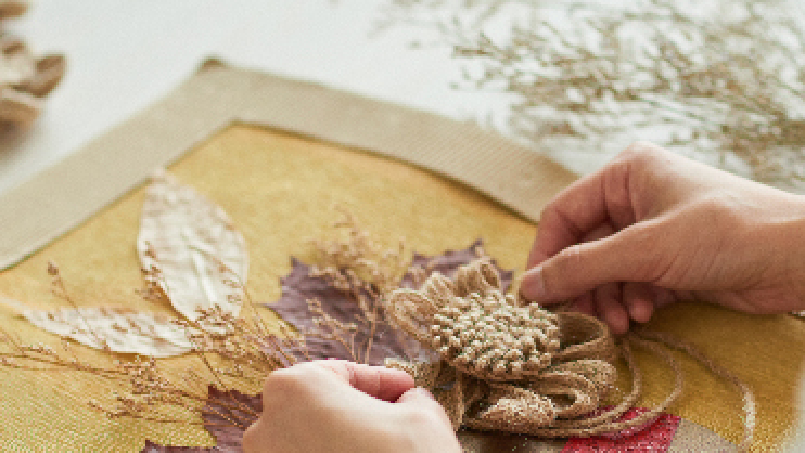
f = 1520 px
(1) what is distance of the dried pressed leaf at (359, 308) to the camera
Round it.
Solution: 75 cm.
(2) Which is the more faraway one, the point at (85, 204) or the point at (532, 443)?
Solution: The point at (85, 204).
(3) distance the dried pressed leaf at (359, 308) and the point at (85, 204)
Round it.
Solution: 18 cm.
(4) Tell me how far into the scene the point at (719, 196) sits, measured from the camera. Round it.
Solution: 70 cm.
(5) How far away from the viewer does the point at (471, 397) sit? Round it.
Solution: 68 cm.
